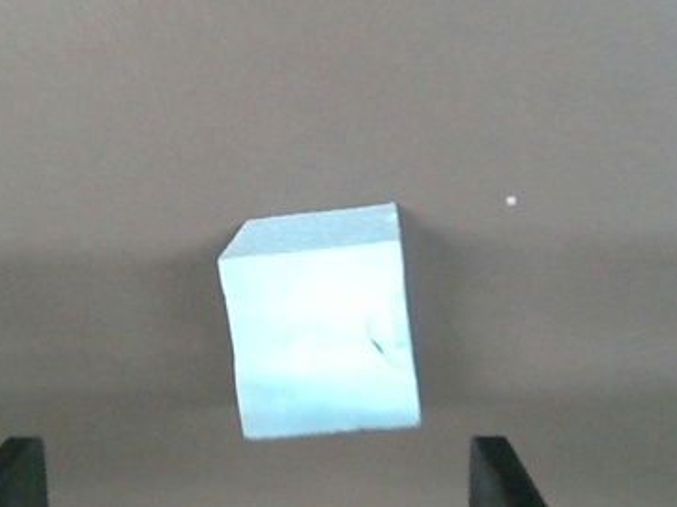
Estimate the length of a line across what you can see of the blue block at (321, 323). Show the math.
Physical size ≈ 5.4 cm
Opposite edges: (231, 334), (407, 314)
Size in pixels = √((407 - 231)² + (334 - 314)²) = 177 px
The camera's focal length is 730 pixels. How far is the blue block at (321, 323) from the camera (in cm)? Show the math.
Depth = focal length · physical size / size in pixels = 730 · 5.4 / 177 = 22.3 cm
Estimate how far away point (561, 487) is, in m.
0.294
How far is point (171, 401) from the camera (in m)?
0.303
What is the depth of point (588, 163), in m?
0.270
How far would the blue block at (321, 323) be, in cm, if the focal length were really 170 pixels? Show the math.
Depth = focal length · physical size / size in pixels = 170 · 5.4 / 177 = 5.2 cm
